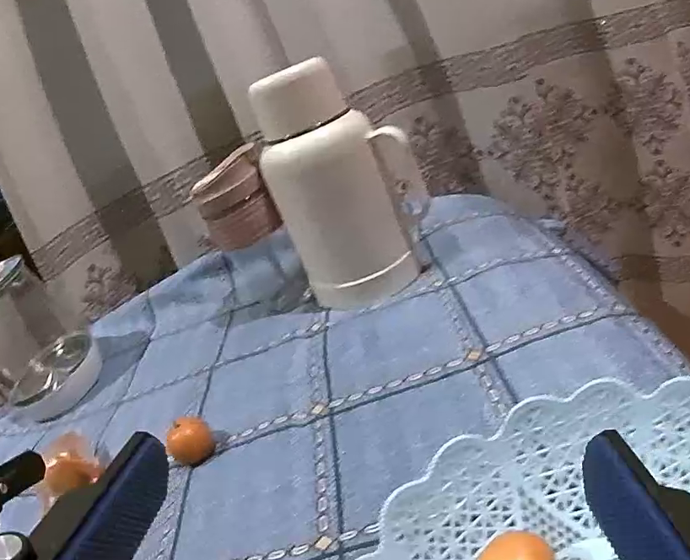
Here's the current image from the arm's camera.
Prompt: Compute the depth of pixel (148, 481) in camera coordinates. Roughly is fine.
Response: 102 millimetres, roughly.

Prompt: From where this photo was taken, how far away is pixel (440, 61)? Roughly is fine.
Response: Pixel (440, 61) sits about 674 millimetres away.

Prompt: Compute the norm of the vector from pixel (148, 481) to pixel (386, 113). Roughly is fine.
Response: Looks like 680 millimetres.

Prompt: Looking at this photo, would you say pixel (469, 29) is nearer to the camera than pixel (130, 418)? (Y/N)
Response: N

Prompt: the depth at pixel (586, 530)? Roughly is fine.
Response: 216 millimetres.

